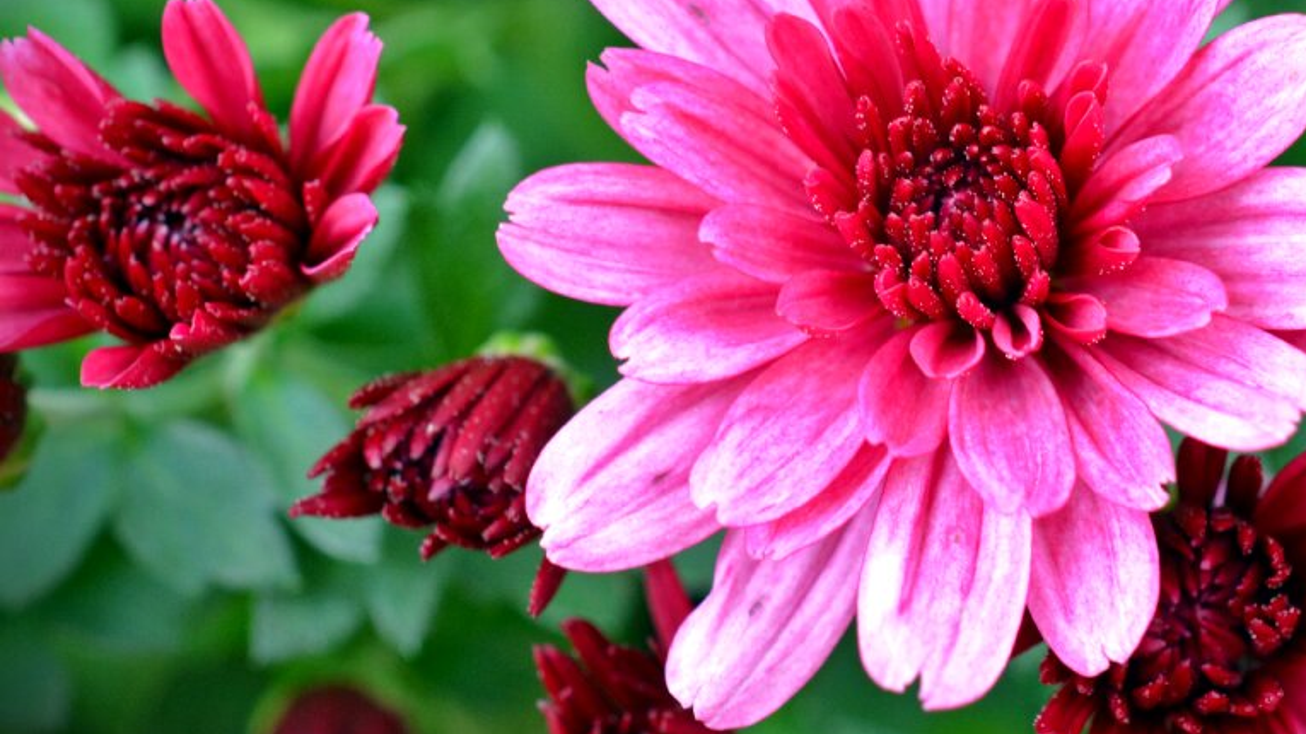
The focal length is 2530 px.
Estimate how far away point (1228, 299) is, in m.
0.146
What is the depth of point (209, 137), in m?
0.159
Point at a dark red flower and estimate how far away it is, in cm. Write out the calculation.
Position in the image: (448, 454)
Endpoints: (291, 509), (574, 410)
Span in the image = √((574 - 291)² + (509 - 410)²) = 300 px
Actual span ≈ 1.9 cm
Depth = focal length × actual span / span in the image = 2530 × 1.9 / 300 = 16.0 cm
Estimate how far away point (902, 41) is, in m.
0.151
